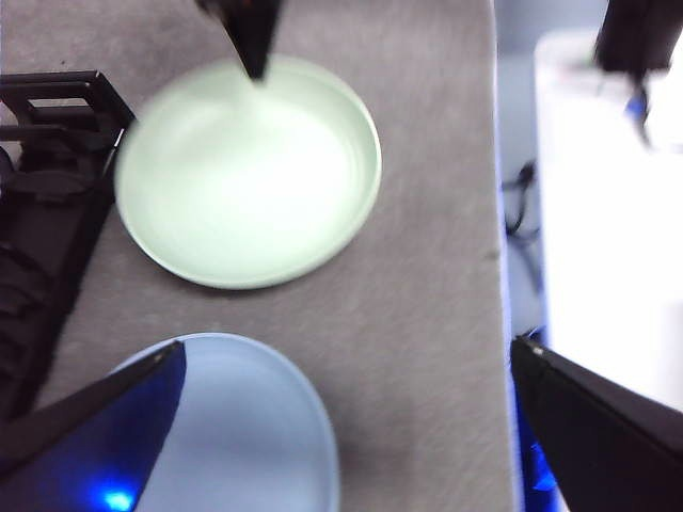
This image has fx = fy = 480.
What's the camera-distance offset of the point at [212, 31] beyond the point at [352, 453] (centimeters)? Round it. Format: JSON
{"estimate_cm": 23}
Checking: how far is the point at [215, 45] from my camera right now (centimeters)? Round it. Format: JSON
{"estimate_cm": 55}
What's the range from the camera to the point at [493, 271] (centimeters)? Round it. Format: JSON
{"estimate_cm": 37}
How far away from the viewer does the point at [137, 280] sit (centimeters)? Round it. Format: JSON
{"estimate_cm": 42}
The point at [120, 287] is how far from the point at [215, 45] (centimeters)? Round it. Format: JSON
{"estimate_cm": 30}
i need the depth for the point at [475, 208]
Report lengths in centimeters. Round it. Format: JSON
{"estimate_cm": 39}
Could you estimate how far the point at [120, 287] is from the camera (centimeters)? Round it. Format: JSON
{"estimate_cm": 42}
